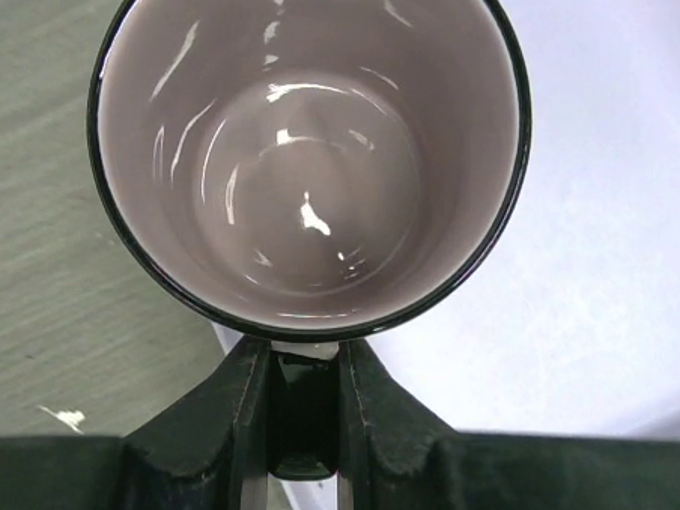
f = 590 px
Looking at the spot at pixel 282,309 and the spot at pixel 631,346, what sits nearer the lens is the spot at pixel 282,309.
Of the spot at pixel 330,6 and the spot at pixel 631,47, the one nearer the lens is the spot at pixel 330,6.
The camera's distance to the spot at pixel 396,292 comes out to 12.7 cm.
